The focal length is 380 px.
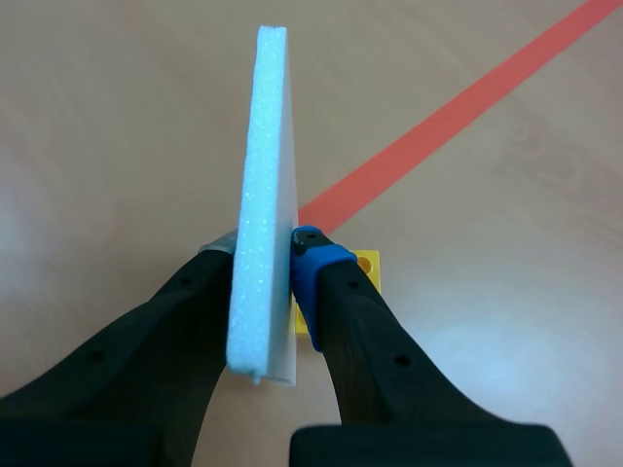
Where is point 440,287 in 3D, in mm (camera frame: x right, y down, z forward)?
(64, 29, 199)

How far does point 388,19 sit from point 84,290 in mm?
262

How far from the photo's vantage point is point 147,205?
0.196 metres

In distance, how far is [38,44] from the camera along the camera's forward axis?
0.228m

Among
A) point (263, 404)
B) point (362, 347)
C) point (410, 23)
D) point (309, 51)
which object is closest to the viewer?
point (362, 347)

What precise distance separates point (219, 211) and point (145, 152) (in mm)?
55

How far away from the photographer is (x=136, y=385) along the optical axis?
65 millimetres

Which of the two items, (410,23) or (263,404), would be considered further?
(410,23)

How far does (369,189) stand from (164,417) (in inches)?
6.54

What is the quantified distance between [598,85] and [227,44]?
0.875ft

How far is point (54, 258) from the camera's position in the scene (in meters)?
0.180

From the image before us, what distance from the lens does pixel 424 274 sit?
0.201 metres

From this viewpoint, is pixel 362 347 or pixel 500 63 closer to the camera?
pixel 362 347

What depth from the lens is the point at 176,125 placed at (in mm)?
218

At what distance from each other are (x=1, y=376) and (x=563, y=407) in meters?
0.255

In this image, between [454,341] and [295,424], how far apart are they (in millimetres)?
86

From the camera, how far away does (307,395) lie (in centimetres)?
17.1

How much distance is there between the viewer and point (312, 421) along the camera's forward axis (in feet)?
0.548

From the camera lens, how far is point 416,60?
261mm

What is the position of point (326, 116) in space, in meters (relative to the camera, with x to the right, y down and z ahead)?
(0.006, -0.071, 0.233)

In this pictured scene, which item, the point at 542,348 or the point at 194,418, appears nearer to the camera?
the point at 194,418

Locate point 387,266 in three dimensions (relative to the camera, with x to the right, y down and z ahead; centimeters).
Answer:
(3.7, 1.8, 20.0)

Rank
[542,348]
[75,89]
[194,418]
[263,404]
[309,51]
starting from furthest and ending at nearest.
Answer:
1. [309,51]
2. [75,89]
3. [542,348]
4. [263,404]
5. [194,418]
